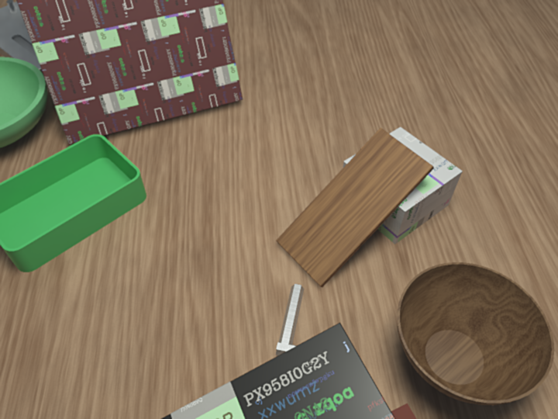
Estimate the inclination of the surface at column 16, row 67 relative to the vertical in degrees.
8
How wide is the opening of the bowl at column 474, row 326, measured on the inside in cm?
8.4
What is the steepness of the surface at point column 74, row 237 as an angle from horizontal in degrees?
90
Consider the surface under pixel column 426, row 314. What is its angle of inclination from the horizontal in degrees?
53
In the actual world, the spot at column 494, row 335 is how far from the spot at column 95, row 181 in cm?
31.9
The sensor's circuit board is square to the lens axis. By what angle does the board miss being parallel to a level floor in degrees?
39
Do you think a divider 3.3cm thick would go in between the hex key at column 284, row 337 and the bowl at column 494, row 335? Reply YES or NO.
YES
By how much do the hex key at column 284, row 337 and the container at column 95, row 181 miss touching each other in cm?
14.2
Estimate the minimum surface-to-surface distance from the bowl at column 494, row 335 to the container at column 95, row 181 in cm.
21.3
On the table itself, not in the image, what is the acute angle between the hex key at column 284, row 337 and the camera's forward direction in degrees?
12
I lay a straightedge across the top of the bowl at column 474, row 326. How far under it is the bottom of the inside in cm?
4.2
